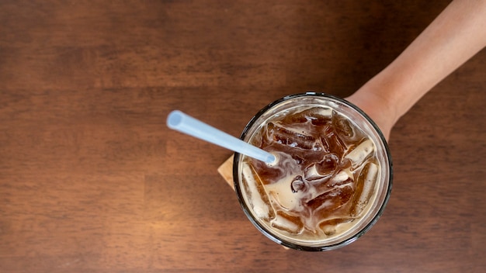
I'm about to grab the glass of iced coffee. How wide is it?
=> 0.094 metres.
What is the longest measurement of the ice cube near (257, 195)?
=> 0.035 metres.
Any idea how wide the plastic straw near (215, 136) is?
=> 0.007 metres.
Looking at the glass rim, how wide is it?
=> 0.090 metres.
depth from camera for the wooden coaster near (229, 175)
=> 0.453 metres.
I'd like the distance from the camera to the plastic straw near (215, 136).
=> 0.295 metres.
